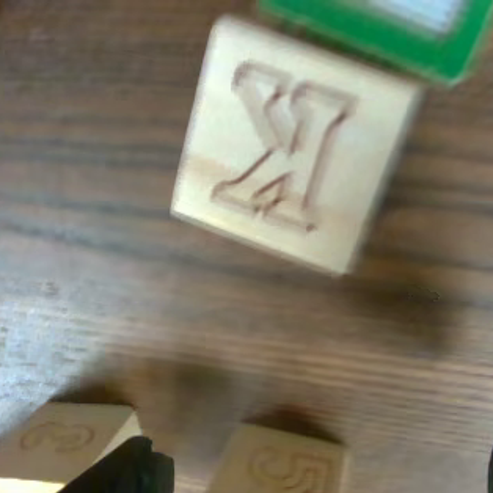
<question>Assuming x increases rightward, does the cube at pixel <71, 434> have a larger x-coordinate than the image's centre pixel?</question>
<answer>No.</answer>
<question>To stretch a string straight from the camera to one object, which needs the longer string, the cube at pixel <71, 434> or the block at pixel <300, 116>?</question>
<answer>The cube.</answer>
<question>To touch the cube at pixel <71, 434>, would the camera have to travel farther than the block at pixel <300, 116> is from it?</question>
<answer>Yes.</answer>
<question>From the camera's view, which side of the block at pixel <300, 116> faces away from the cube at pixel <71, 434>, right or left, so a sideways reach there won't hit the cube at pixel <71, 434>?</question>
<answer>Right.</answer>
